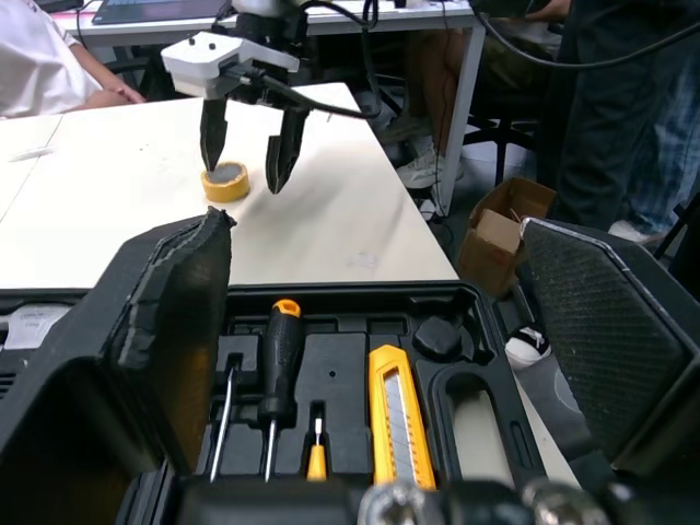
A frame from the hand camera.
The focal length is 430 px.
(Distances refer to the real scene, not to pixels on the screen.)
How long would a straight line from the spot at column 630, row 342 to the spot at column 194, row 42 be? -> around 315 millimeters
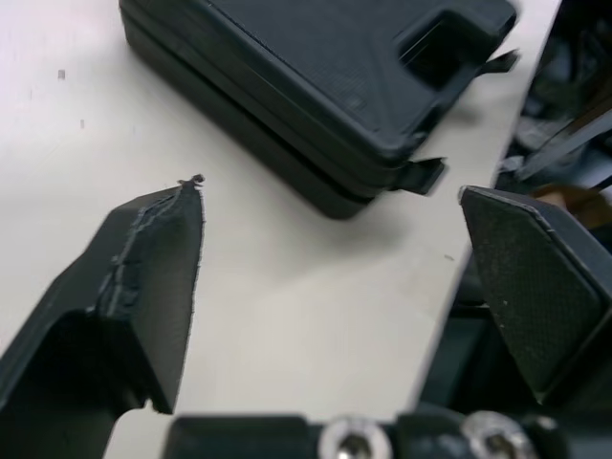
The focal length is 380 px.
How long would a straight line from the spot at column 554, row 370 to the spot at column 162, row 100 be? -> around 230 millimeters
